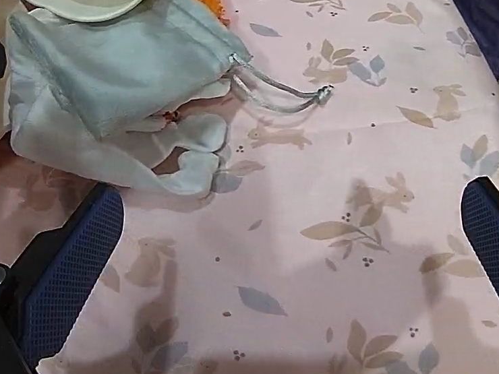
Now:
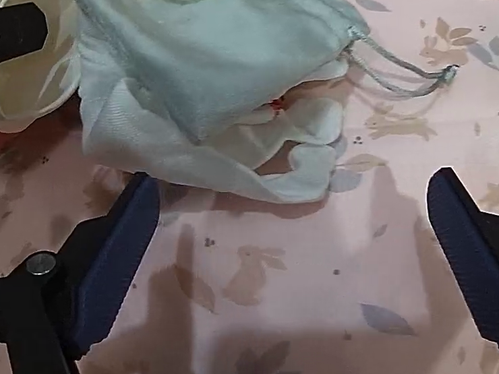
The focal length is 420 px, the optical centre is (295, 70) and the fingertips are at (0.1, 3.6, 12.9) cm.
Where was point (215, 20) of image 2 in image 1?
[120, 45]
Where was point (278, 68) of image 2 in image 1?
[168, 86]
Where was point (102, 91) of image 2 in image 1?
[28, 99]
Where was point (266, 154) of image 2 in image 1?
[162, 157]
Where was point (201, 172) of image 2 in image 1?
[109, 168]
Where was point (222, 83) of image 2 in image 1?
[122, 95]
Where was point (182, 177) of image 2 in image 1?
[93, 172]
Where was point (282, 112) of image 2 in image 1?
[173, 123]
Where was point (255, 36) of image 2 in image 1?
[151, 59]
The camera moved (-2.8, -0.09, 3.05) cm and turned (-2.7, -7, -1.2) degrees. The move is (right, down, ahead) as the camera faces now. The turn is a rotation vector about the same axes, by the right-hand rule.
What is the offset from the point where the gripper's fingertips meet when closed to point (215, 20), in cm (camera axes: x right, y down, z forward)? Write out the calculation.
Same point in image 1: (120, 45)
Lens distortion: too large to triangulate
Depth by eye ≈ 14.1 cm
Right of the camera = (x − centre x) × depth / focal length = (215 − 295) × 14.1 / 420 = -2.7 cm
Down from the camera = (y − centre y) × depth / focal length = (20 − 70) × 14.1 / 420 = -1.7 cm
From the fingertips = (right, down, depth) − fingertips = (-2.7, -1.7, 14.1) − (0.1, 3.6, 12.9) = (-2.8, -5.3, 1.2) cm
Between the fingers? no
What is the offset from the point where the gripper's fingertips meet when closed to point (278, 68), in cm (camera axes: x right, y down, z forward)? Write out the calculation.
Same point in image 1: (168, 86)
Lens distortion: too large to triangulate
Depth by eye ≈ 12.9 cm
Right of the camera = (x − centre x) × depth / focal length = (278 − 295) × 12.9 / 420 = -0.5 cm
Down from the camera = (y − centre y) × depth / focal length = (68 − 70) × 12.9 / 420 = -0.1 cm
From the fingertips = (right, down, depth) − fingertips = (-0.5, -0.1, 12.9) − (0.1, 3.6, 12.9) = (-0.6, -3.7, 0.0) cm
Between the fingers? no
